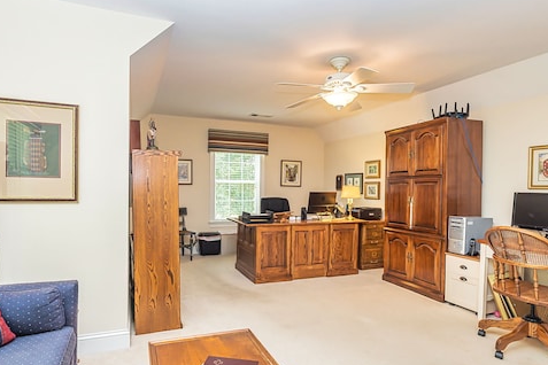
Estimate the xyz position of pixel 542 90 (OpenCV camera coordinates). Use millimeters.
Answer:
(2597, -885, 3460)

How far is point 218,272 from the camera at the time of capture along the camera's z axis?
4.79 meters

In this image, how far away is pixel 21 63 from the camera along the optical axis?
227cm

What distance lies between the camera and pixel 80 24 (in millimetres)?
2426

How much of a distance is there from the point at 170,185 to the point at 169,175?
9 cm

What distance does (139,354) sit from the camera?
7.80 ft

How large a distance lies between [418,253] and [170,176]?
2.99m

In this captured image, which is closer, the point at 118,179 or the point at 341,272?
the point at 118,179

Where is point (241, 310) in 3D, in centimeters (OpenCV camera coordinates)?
(-32, 128, 331)

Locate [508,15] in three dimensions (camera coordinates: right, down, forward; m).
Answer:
(1.68, -1.20, 2.59)

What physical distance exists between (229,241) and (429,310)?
382cm

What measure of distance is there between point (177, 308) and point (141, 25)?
2.28m

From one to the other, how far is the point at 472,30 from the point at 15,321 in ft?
11.9

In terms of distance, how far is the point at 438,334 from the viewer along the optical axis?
9.38ft

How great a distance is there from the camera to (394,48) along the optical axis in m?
3.18

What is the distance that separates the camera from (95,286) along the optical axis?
2455 mm

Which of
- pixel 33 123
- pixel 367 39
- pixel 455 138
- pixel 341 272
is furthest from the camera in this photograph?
pixel 341 272

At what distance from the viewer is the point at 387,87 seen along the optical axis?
127 inches

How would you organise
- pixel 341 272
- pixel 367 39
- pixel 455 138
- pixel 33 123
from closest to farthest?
1. pixel 33 123
2. pixel 367 39
3. pixel 455 138
4. pixel 341 272

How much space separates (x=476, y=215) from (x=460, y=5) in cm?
242

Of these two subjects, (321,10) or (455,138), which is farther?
(455,138)

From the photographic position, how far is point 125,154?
2.56 m

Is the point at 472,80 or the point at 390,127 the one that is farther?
the point at 390,127
